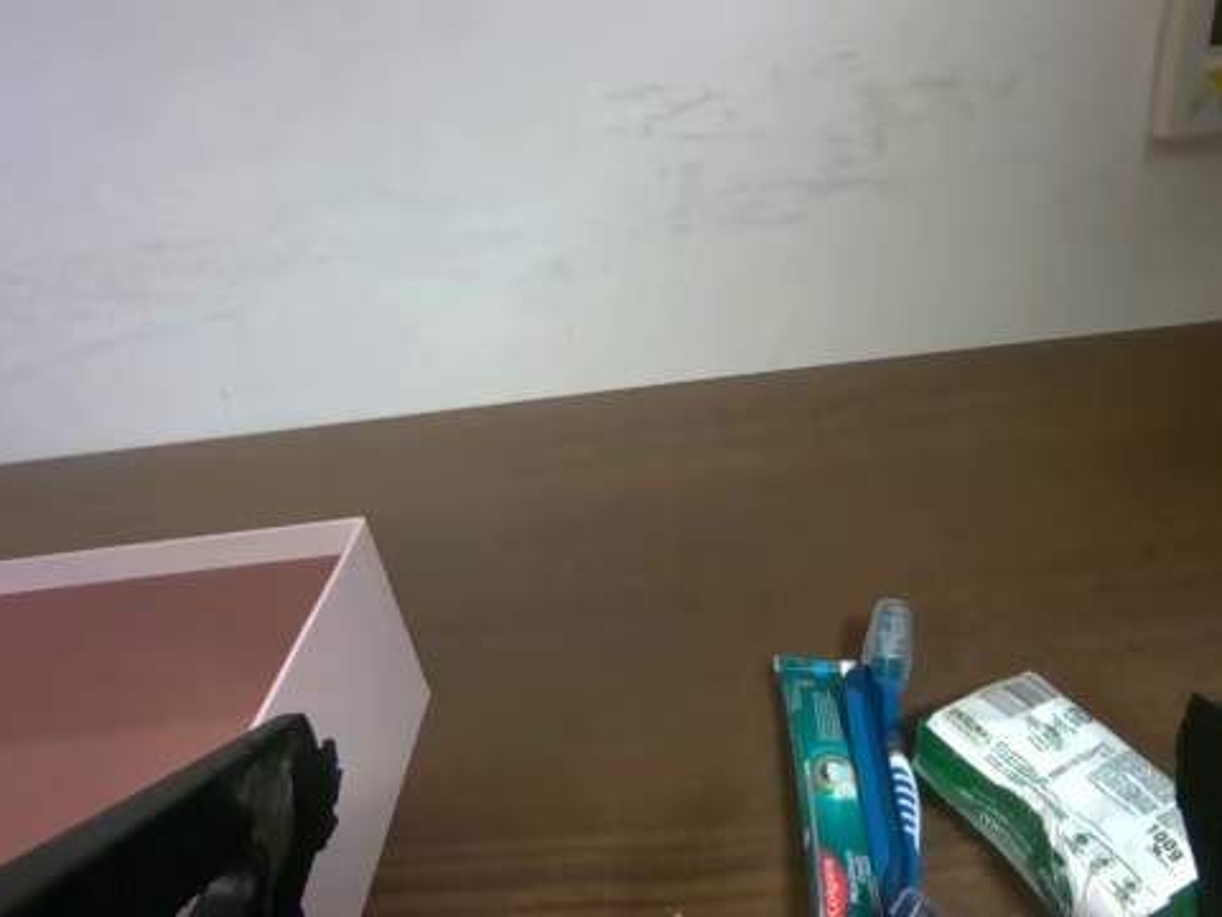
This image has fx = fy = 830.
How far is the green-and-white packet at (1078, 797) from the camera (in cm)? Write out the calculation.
Actual span ≈ 5.2 cm
Edges: (1012, 862), (1129, 748)
Apparent span = sqrt((1129 - 1012)^2 + (862 - 748)^2) = 163 px
Depth = focal length * actual span / apparent span = 830 * 5.2 / 163 = 26.5 cm
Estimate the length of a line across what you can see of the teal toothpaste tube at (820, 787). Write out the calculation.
Actual span ≈ 2.0 cm
Edges: (796, 791), (857, 783)
Apparent span = sqrt((857 - 796)^2 + (791 - 783)^2) = 62 px
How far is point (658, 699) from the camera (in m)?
0.343
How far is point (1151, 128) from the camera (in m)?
0.559
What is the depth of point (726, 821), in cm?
28.8
